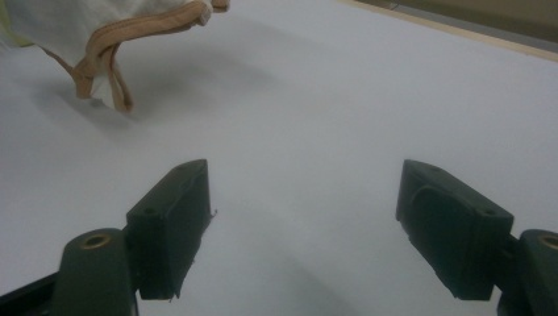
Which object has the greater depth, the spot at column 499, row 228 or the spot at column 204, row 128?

The spot at column 204, row 128

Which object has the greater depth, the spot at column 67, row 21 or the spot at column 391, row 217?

The spot at column 67, row 21

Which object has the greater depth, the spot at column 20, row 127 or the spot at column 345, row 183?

The spot at column 20, row 127

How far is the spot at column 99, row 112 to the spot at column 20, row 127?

~0.056 m

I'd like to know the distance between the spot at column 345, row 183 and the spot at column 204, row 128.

~0.115 m

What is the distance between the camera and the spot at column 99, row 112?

~0.236 m

